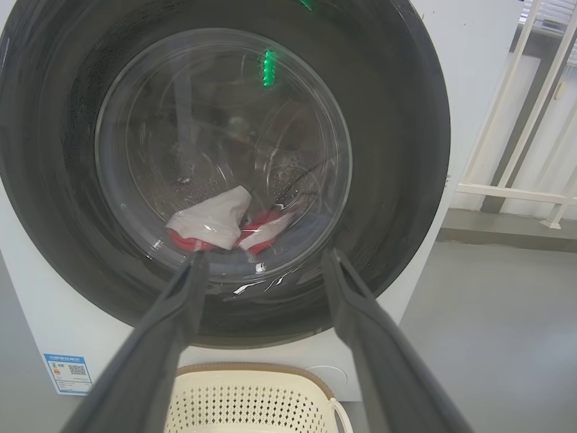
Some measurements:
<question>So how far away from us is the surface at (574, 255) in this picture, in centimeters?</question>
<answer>141.7 cm, roughly.</answer>
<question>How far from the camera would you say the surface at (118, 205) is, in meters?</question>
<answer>Depth: 0.365 m.</answer>
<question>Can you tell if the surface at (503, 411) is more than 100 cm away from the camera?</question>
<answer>nope</answer>
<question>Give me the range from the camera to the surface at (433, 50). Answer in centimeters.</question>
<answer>I'd say 27.1 cm.</answer>
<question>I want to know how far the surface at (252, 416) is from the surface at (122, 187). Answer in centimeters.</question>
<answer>Estimated: 46.0 cm.</answer>
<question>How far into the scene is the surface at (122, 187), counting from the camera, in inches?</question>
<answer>Close to 14.6 in.</answer>
